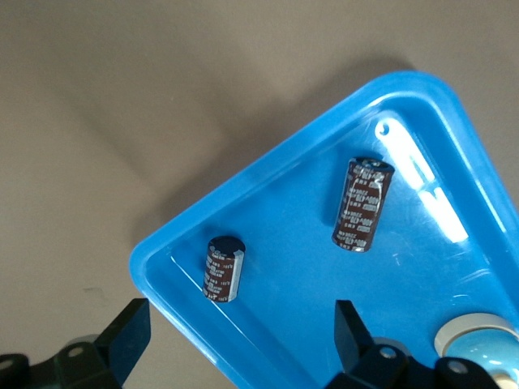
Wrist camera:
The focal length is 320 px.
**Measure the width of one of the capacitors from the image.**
Roughly 26 millimetres.

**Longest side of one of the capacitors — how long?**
Best guess, 52 millimetres.

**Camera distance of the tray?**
Approximately 247 millimetres.

